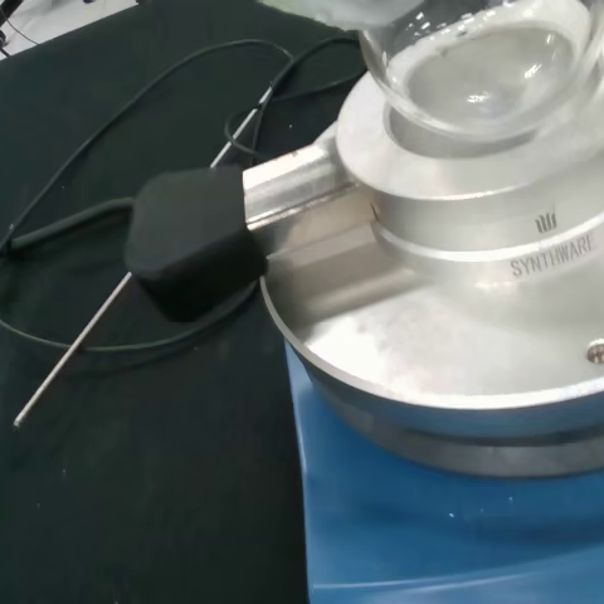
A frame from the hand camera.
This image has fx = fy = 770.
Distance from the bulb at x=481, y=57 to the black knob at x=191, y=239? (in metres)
0.080 metres
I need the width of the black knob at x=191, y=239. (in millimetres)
30 millimetres
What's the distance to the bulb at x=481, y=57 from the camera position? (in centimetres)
17.8 centimetres
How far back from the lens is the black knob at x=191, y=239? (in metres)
0.185 metres
